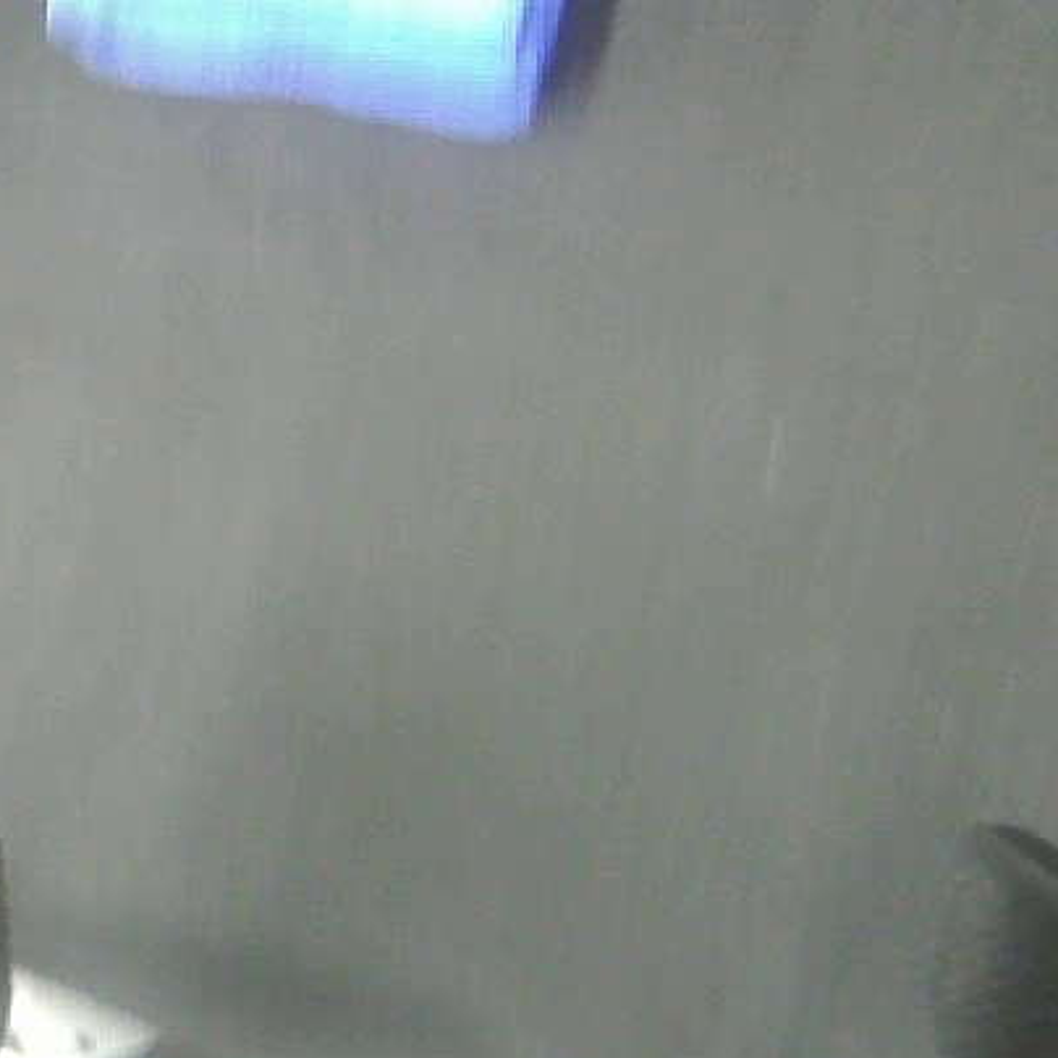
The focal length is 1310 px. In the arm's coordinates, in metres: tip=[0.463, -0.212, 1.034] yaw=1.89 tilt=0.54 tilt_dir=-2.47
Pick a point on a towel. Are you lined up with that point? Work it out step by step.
Towel: at (305, 53)
Going straight down, the gripper lands at: (643, 815)
Error right in the image ≈ -0.109 m
Error up in the image ≈ 0.251 m
Image right, in the arm's axes = (cos(yaw), sin(yaw)) = (cos(1.89), sin(1.89)) = (-0.314, 0.949)
Image up, in the arm's axes = (-sin(yaw), cos(yaw)) = (-0.949, -0.314)
Move = error right × image right + error up × image up = -0.109 × (-0.314, 0.949) + 0.251 × (-0.949, -0.314) = (-0.204, -0.182) m
Goal = tip + move = (0.463, -0.212) + (-0.204, -0.182) = (0.259, -0.394) m
Distance to move = √((-0.204)² + (-0.182)²) = 0.273 m
Lined up (within 0.02 m)? 0.273 ≥ 0.02, so no
